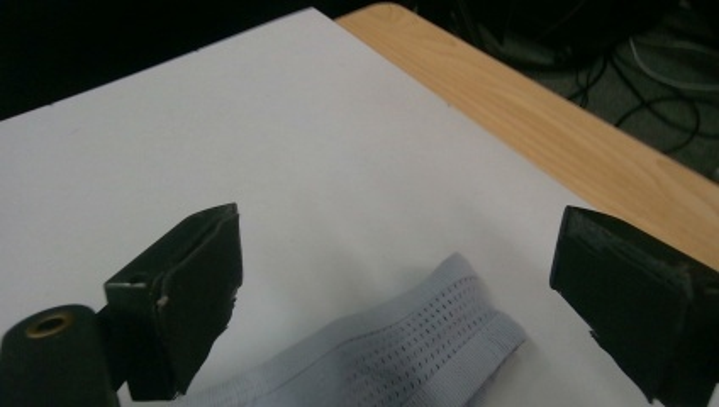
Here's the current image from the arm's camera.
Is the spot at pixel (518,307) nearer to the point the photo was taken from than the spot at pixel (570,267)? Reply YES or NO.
NO.
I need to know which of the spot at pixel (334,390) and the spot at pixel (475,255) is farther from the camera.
The spot at pixel (475,255).
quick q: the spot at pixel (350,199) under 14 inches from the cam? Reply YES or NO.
YES.
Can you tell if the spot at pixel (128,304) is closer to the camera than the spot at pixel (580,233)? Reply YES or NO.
YES.
